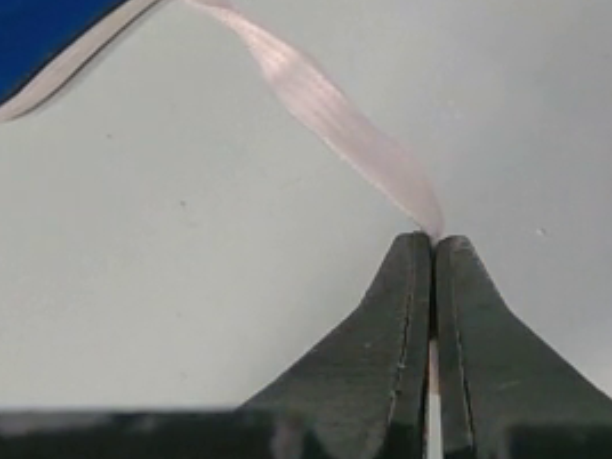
Straight-line distance, point (x=384, y=371) to point (x=469, y=21)?
[A] 14.5 cm
[B] 22.0 cm
B
does the camera sit more than 4 cm from point (x=384, y=371)
[A] No
[B] Yes
B
Could you estimate how much farther point (x=67, y=78) is from the camera than point (x=428, y=7)?
[A] 4.7 cm
[B] 2.3 cm
[C] 0.6 cm
[D] 1.2 cm
A
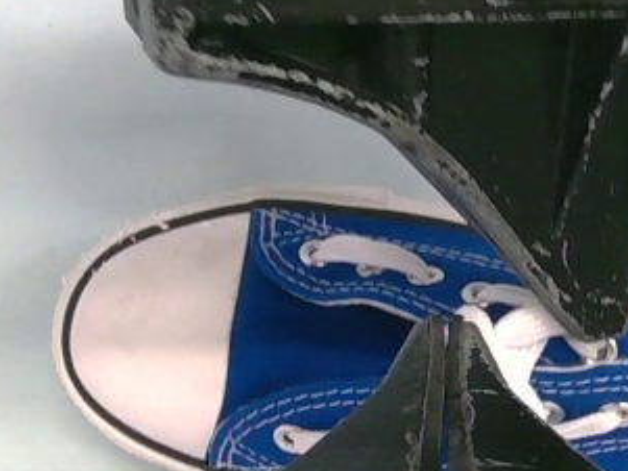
Straight-line distance, point (x=55, y=107) to point (x=49, y=207)?
[A] 2.3 cm
[B] 3.4 cm
[C] 5.1 cm
[D] 7.7 cm
B
does the camera sit more than 19 cm from point (x=59, y=205)
[A] Yes
[B] No
A
Could you estimate how much farther point (x=572, y=157) is from the camera than point (x=474, y=405)?
[A] 4.8 cm
[B] 9.0 cm
A
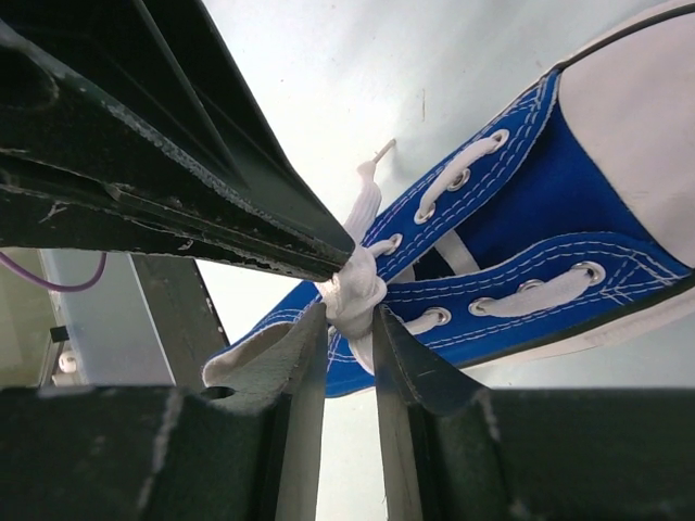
Straight-line distance, the shoe located at (x=521, y=223) to point (x=642, y=84)?
[A] 8.1 cm
[B] 4.8 cm
[C] 2.8 cm
[D] 1.6 cm
B
does the camera sit more than 20 cm from point (x=252, y=225)
[A] Yes
[B] No
B
Could you estimate how much farther point (x=654, y=271) is from the camera than point (x=78, y=83)?
[A] 5.9 cm
[B] 9.3 cm
A
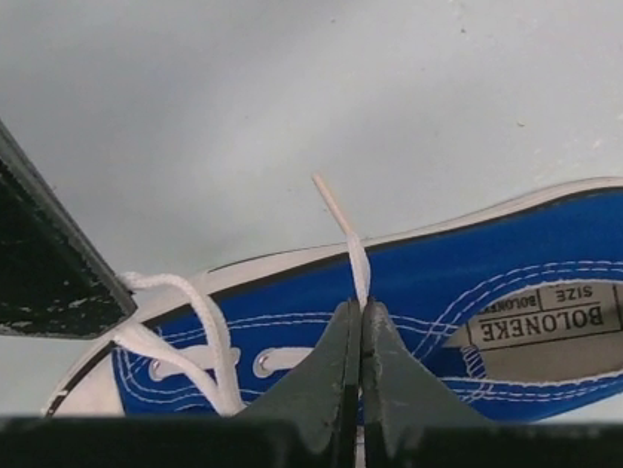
Straight-line distance, point (x=277, y=196) to point (x=613, y=262)?
[A] 12.7 cm
[B] 57.7 cm
[C] 21.0 cm
[D] 34.8 cm
A
does the camera sit more than 10 cm from point (x=278, y=300)
[A] Yes
[B] No
A
Could you estimate how much farther point (x=613, y=262) is from the camera than point (x=301, y=392)?
[A] 4.5 cm
[B] 9.5 cm
A
